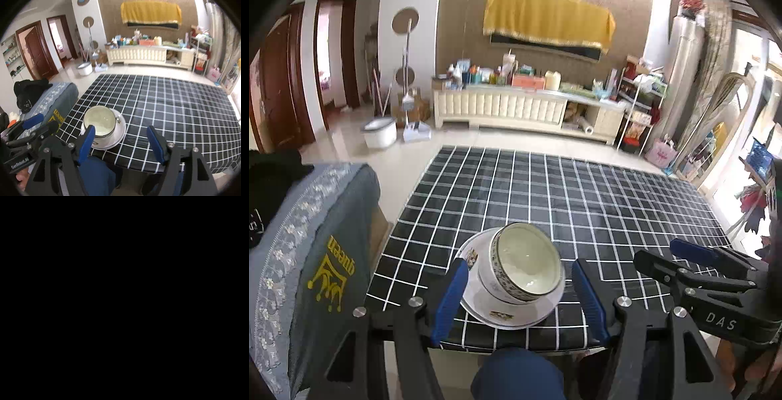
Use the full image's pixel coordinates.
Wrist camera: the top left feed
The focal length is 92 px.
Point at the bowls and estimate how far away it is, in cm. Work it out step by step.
Pixel: (99, 120)
Endpoints: (87, 110), (113, 131)
Size in the image = √((113 - 87)² + (131 - 110)²) = 33 px
Actual size ≈ 10.2 cm
Depth = focal length · actual size / size in the image = 92 · 10.2 / 33 = 28.4 cm
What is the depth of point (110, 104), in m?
0.476
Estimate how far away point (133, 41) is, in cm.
134.6
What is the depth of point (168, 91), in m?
0.481
